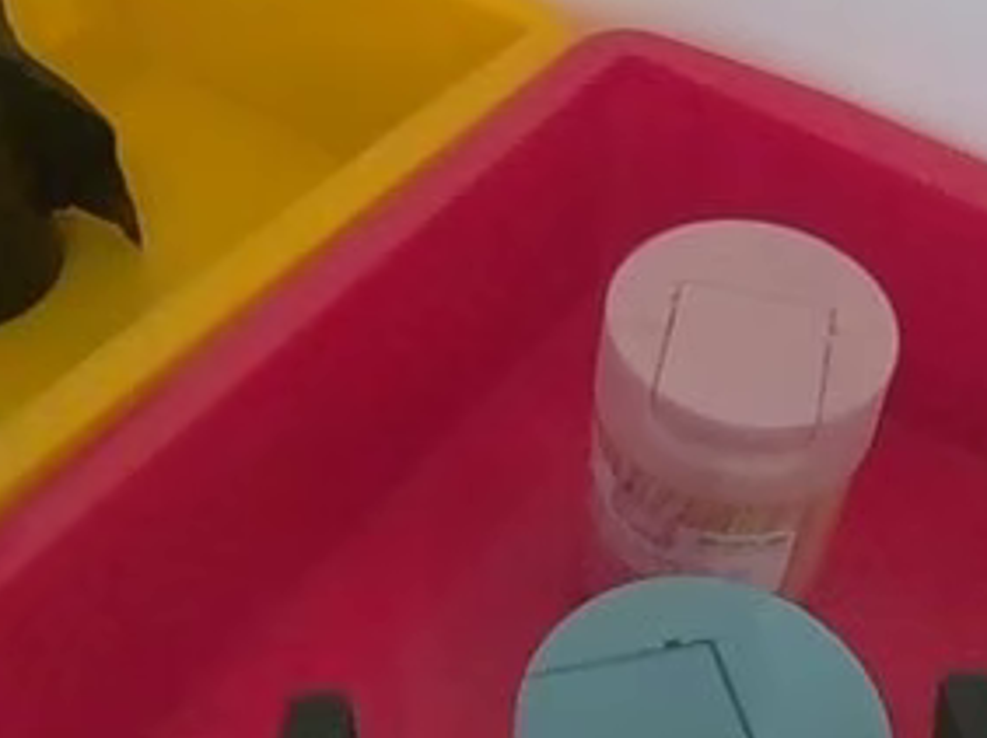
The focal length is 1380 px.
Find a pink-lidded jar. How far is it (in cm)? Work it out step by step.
Location: (750, 337)
Endpoints: (595, 399), (878, 415)
Apparent size = √((878 − 595)² + (415 − 399)²) = 283 px
Actual size ≈ 4.6 cm
Distance = focal length × actual size ÷ apparent size = 1380 × 4.6 ÷ 283 = 22.4 cm
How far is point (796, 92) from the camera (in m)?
0.300
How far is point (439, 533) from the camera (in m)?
0.293
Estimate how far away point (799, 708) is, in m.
0.179
